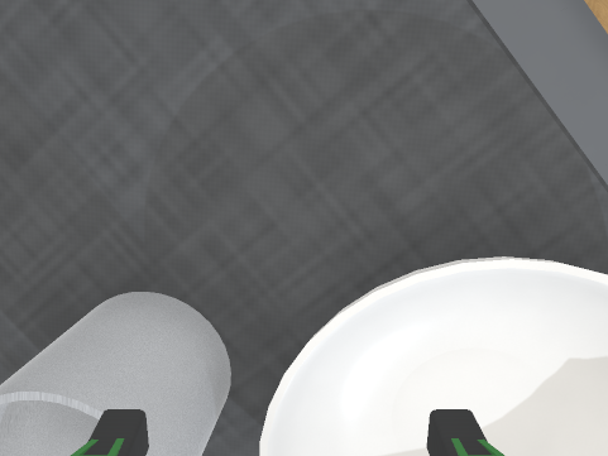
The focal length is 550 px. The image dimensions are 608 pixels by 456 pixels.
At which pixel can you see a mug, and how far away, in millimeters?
(94,377), 179 millimeters

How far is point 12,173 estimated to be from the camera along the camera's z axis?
24.5cm

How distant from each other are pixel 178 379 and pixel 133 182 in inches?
3.49

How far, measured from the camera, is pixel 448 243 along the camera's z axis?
23.2 cm

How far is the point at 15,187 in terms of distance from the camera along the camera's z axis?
0.808 ft

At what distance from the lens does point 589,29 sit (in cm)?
89.2

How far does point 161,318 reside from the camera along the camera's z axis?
0.230 meters

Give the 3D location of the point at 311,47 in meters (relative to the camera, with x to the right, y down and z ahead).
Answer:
(0.003, -0.070, 0.219)

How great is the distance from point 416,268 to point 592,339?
0.243 ft

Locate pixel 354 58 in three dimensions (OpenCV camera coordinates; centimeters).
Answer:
(2.0, -6.6, 21.8)

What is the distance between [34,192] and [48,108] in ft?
0.127

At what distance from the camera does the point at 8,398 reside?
0.169 meters

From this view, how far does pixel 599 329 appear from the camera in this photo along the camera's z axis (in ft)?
0.715

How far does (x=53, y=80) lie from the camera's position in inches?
9.16

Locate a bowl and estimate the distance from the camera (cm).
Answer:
(526, 383), 23.9 cm
